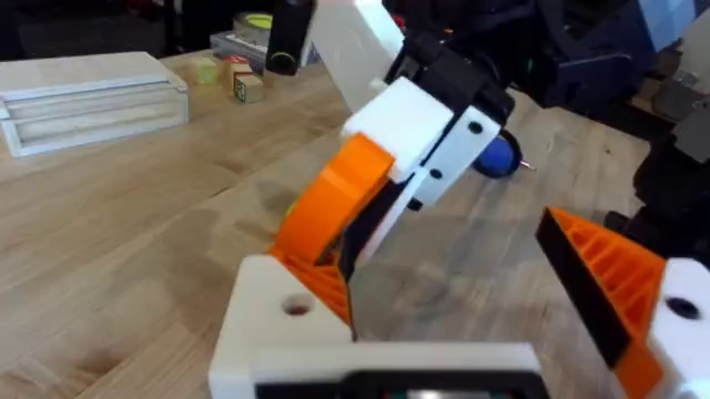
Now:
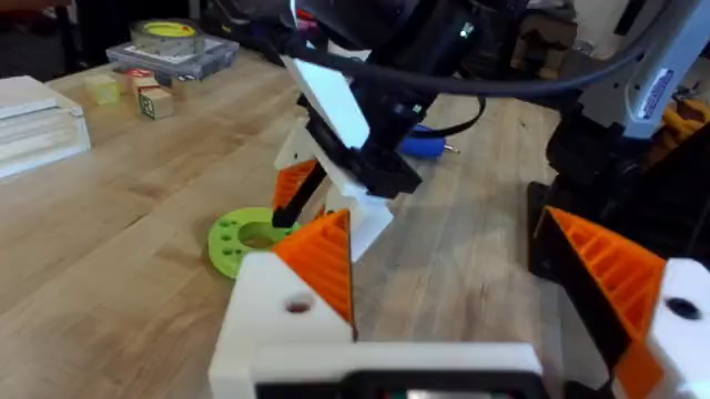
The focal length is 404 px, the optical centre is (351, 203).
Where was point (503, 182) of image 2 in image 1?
[578, 207]
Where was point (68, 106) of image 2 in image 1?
[175, 82]
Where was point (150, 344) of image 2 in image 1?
[222, 302]
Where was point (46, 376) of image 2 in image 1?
[134, 313]
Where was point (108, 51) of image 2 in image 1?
[211, 37]
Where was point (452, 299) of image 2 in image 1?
[511, 314]
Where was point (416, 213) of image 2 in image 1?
[483, 224]
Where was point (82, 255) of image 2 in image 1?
[172, 215]
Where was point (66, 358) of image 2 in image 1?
[151, 301]
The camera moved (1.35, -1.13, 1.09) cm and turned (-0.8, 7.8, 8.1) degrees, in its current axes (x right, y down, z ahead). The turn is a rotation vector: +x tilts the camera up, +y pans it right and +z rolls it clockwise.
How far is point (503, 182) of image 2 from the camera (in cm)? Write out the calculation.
Same point in image 1: (578, 207)
Lens distortion: small
Without the rotation = (578, 207) rotated by (0.8, -7.8, -8.1) degrees = (509, 175)
Disparity in y = 175 - 182 = -7 px, too small to triangulate
Depth ~ 58.5 cm
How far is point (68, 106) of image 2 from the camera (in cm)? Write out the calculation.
Same point in image 1: (175, 82)
Lens distortion: small
Without the rotation = (175, 82) rotated by (0.8, -7.8, -8.1) degrees = (87, 99)
Disparity in x = 87 - 68 = 19 px
Pixels from centre = 87 - 351 = -264 px
Depth = (focal length * move right - pixels from centre * move ahead) / disparity = (404 * 1.35 - (-264) * 1.09) / 19 = (545.4 - (-287.76)) / 19 = 833.16 / 19 = 43.9 cm
